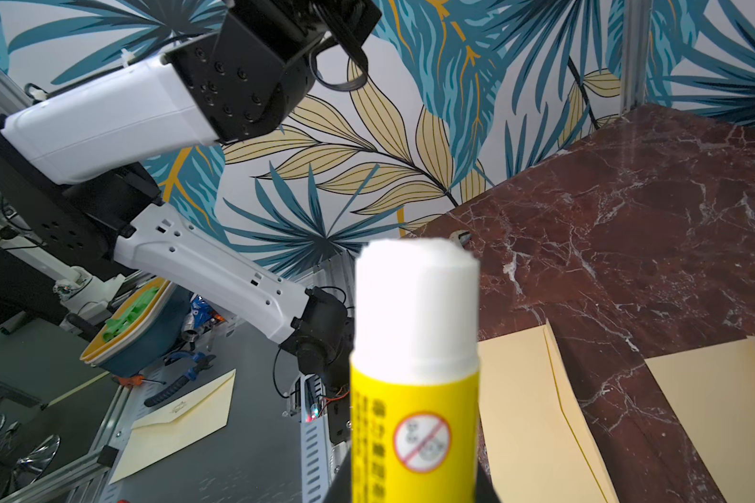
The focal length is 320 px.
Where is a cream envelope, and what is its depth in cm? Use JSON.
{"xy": [551, 477], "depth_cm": 33.0}
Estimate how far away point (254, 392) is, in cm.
56.3
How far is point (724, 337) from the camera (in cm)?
35.3
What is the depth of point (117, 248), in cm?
30.8
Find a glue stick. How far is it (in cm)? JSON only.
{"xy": [414, 378], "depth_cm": 4.8}
